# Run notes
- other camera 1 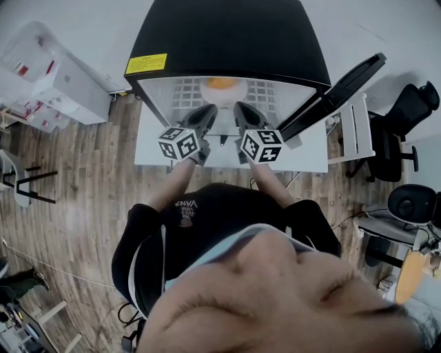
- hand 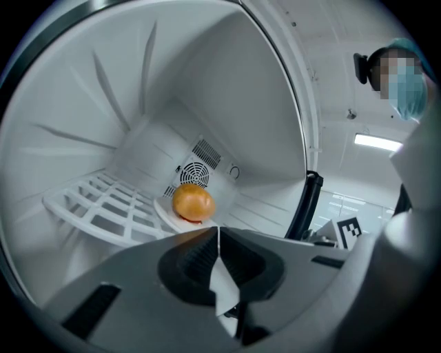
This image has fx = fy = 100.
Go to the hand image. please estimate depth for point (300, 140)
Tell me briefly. Around 0.161 m.
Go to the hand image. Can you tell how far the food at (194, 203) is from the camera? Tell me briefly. The camera is 0.149 m from the food at (194, 203).
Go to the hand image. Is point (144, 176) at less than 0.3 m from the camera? Yep.
